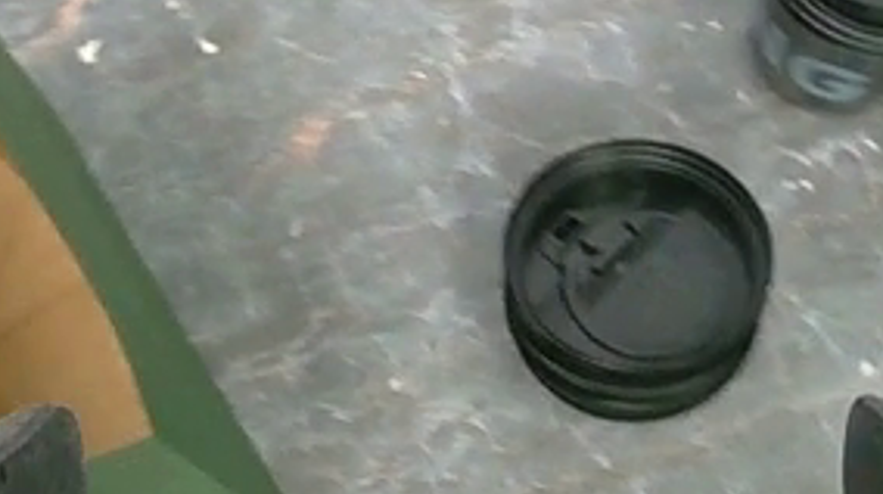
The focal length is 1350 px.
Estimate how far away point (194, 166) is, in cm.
52.5
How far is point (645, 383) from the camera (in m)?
0.45
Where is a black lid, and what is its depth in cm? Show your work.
Location: (642, 247)
Edge pixels: (637, 141), (637, 417)
Apparent span = 417 - 141 = 276 px
Real span ≈ 9.8 cm
Depth = focal length · real span / apparent span = 1350 · 9.8 / 276 = 47.9 cm
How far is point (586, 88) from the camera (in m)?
0.53
